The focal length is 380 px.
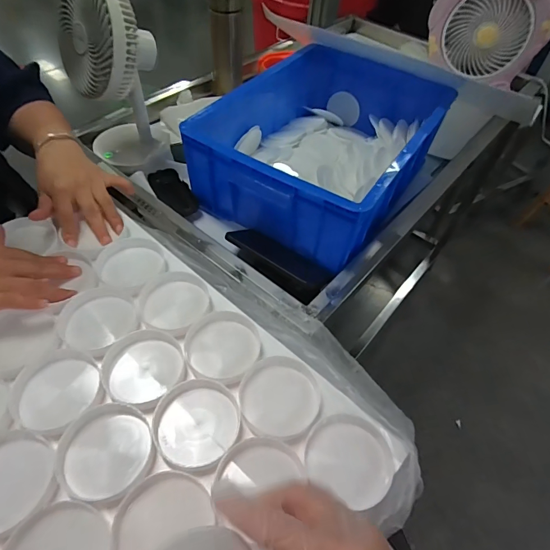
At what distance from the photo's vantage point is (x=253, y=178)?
52.6 centimetres

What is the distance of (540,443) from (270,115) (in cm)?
128.2

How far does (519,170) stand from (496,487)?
5.102 ft

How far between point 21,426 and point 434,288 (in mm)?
1830

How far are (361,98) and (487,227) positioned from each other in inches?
51.15

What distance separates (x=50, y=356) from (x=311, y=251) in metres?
0.361

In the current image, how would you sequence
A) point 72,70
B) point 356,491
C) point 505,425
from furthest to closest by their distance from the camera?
point 505,425 → point 72,70 → point 356,491

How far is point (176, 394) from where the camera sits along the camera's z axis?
36.3 cm

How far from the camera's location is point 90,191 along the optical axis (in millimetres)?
488

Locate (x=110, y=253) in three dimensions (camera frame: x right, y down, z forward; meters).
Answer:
(-0.202, -0.026, 0.469)

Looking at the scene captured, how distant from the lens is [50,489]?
0.312 m

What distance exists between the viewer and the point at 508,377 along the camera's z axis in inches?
50.43

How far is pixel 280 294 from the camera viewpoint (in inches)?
20.13

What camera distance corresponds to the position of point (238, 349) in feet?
1.345

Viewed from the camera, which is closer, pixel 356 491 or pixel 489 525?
pixel 356 491

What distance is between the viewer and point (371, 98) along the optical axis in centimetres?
77.9

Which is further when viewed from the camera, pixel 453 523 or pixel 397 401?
pixel 397 401

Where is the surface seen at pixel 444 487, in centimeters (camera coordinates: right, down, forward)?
(49.7, 62.5, 112.6)

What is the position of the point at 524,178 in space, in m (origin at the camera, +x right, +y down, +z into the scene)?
(1.262, -0.487, 1.937)

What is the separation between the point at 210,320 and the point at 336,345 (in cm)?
16.8

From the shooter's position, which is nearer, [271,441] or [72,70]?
[271,441]

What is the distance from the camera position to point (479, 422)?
1214mm

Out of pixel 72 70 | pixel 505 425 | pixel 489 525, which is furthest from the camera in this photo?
pixel 505 425
